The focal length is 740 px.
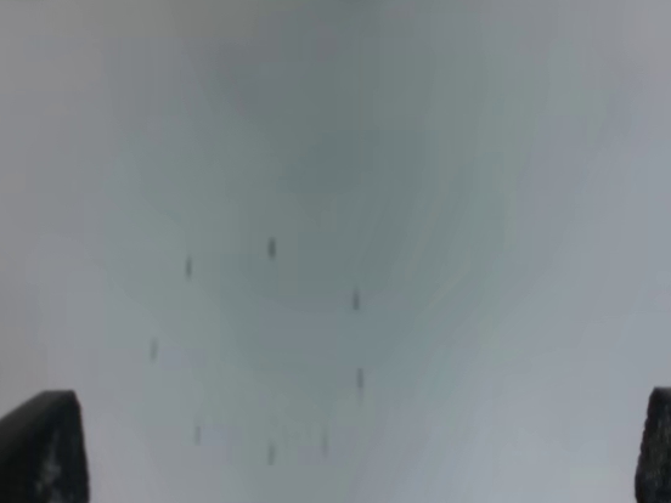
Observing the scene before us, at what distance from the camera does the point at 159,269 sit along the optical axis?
235mm

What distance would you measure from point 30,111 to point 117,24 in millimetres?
36

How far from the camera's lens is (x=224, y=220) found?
0.755ft

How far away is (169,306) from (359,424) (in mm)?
74

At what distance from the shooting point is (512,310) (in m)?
0.24

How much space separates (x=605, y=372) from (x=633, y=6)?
0.373 feet

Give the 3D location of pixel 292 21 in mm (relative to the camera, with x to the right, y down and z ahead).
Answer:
(-13, -67, 217)

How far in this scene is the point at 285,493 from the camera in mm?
256

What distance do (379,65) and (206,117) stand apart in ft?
0.18

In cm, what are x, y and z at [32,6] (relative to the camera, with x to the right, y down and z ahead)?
(-8.6, -7.0, 21.4)

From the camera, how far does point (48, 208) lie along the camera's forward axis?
0.23 m

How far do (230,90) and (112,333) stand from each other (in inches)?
3.38

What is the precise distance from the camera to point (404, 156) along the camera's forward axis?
0.741 ft

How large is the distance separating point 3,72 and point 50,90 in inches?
0.55

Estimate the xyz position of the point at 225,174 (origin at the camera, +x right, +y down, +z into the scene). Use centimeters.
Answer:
(-3.3, -2.3, 22.5)

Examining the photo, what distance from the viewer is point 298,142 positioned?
0.22 metres

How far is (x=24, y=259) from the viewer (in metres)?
0.23

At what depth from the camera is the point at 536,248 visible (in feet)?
0.76
